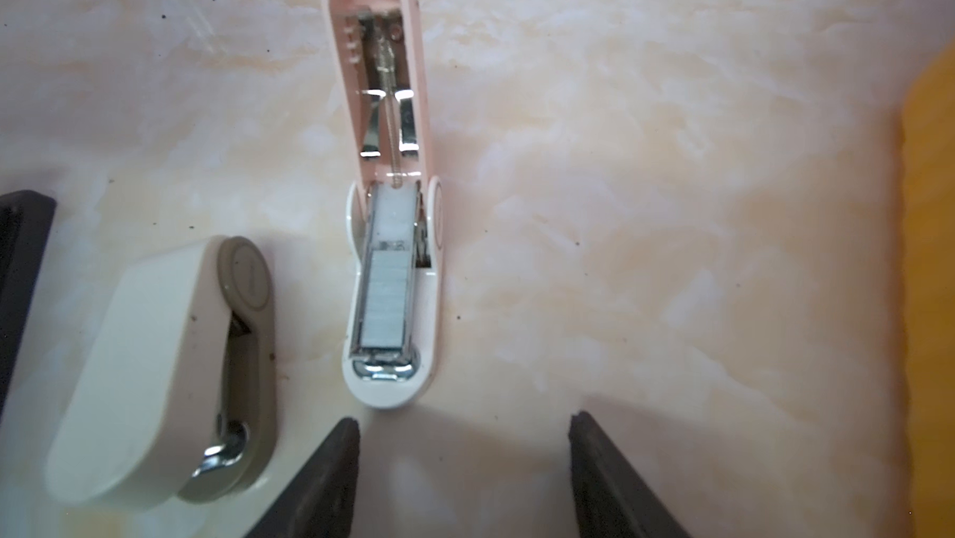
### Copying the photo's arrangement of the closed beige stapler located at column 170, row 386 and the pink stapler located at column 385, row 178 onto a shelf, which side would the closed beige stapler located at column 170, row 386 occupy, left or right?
left

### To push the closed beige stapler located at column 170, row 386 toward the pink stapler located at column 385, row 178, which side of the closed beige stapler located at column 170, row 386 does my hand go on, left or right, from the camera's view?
left

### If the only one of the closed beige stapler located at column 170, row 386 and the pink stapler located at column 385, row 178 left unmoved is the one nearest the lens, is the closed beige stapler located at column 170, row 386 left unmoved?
yes

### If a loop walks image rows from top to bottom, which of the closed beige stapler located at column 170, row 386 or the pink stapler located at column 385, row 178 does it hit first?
the pink stapler

